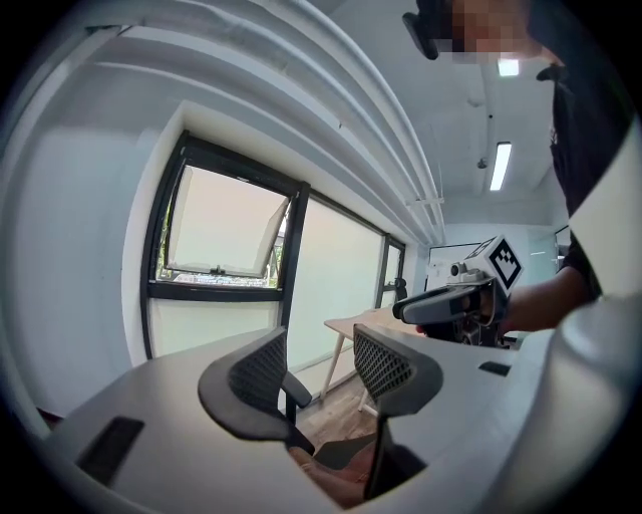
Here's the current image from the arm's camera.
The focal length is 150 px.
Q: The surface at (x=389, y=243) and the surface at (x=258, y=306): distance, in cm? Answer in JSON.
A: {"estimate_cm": 223.7}
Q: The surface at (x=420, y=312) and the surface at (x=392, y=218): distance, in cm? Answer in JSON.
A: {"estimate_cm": 194.6}
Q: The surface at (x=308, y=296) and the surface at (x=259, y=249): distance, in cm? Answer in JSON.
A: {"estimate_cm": 64.1}
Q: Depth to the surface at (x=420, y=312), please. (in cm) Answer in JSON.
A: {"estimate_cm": 16.1}
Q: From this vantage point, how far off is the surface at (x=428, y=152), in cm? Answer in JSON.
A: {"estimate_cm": 205.9}
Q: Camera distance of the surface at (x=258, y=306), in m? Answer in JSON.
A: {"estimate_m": 1.095}
